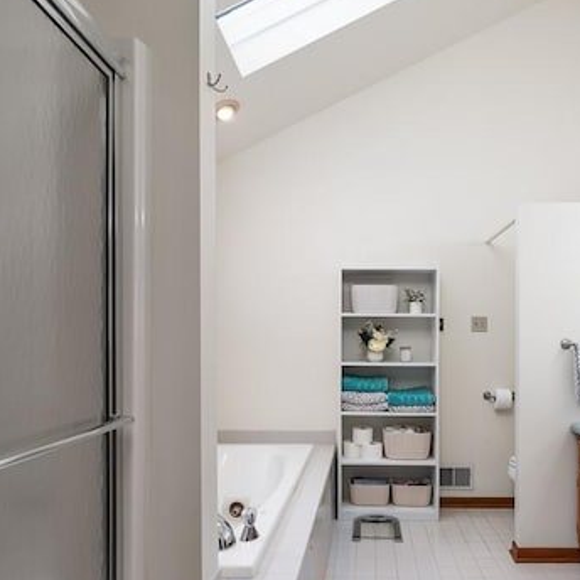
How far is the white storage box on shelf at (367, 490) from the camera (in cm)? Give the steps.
Opposite edges: (349, 491), (389, 491)
Actual size ≈ 28.1 cm
Size in the image = 389 − 349 = 40 px
Focal length ≈ 550 px
Distance from the camera = focal length × actual size ÷ size in the image = 550 × 28.1 ÷ 40 = 386.4 cm
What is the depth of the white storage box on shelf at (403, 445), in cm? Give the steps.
Opposite edges: (382, 442), (431, 442)
Actual size ≈ 33.4 cm
Size in the image = 431 − 382 = 49 px
Distance from the camera = focal length × actual size ÷ size in the image = 550 × 33.4 ÷ 49 = 374.9 cm
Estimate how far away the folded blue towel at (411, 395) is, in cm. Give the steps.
Opposite edges: (387, 397), (434, 395)
Actual size ≈ 32.3 cm
Size in the image = √((434 − 387)² + (397 − 395)²) = 47 px
Distance from the camera = focal length × actual size ÷ size in the image = 550 × 32.3 ÷ 47 = 378.0 cm
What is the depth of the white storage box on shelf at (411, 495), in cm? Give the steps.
Opposite edges: (391, 495), (432, 493)
Actual size ≈ 28.2 cm
Size in the image = √((432 − 391)² + (495 − 493)²) = 41 px
Distance from the camera = focal length × actual size ÷ size in the image = 550 × 28.2 ÷ 41 = 378.3 cm
